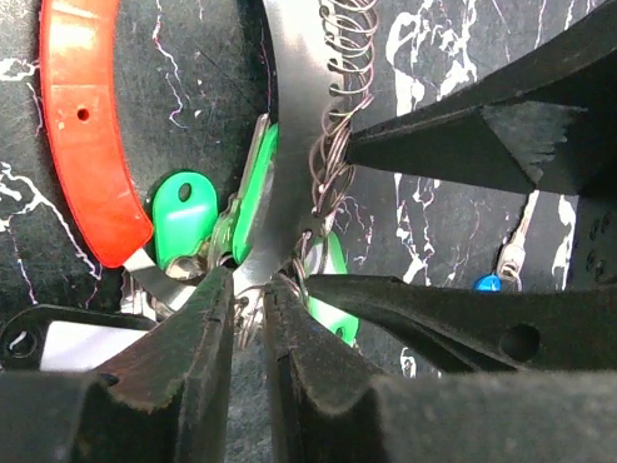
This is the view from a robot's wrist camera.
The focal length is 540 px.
Of point column 397, row 255 and point column 275, row 4, nearest the camera position is point column 275, row 4.
From the camera's viewpoint, the closer of point column 461, row 222 and point column 302, row 53 is point column 302, row 53.
From the lens, point column 183, row 170 is about 160mm away.
